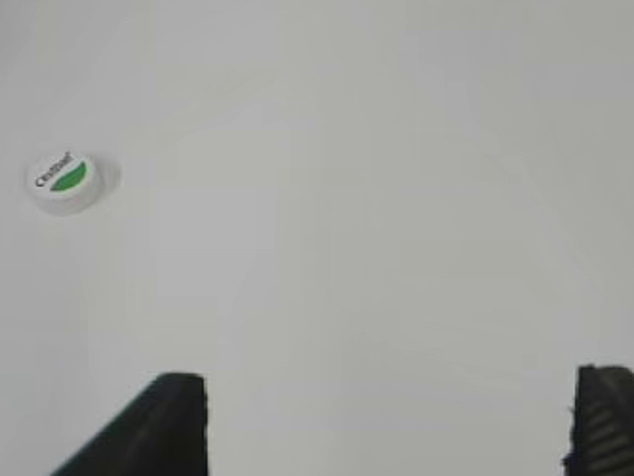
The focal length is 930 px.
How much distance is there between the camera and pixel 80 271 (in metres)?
0.424

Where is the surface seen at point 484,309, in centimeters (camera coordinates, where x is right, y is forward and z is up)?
(7.4, 40.8, -3.2)

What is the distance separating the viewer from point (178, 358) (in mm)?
396

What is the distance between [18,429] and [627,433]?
324mm

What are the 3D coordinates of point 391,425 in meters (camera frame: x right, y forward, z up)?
(0.030, 0.375, -0.076)

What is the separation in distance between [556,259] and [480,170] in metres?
0.063

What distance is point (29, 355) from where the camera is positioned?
399 mm

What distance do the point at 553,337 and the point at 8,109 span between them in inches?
11.41

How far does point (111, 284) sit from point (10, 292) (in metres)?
0.042

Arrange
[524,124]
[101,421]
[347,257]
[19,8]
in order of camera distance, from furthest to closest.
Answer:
[19,8], [524,124], [347,257], [101,421]

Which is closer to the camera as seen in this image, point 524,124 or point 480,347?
point 480,347

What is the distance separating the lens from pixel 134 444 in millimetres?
98

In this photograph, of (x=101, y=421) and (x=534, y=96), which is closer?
(x=101, y=421)

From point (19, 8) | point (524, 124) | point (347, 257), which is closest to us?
point (347, 257)

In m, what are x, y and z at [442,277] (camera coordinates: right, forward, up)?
(0.057, 0.419, -0.018)

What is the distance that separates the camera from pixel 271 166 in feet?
1.512

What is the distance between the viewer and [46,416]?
1.253ft

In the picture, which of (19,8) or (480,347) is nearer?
(480,347)

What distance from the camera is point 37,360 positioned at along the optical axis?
1.304ft

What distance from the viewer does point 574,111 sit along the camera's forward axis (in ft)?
1.576

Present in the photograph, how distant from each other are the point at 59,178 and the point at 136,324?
0.292 feet

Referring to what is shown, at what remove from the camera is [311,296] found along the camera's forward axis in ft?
1.359

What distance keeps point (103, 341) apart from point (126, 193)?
0.081 metres
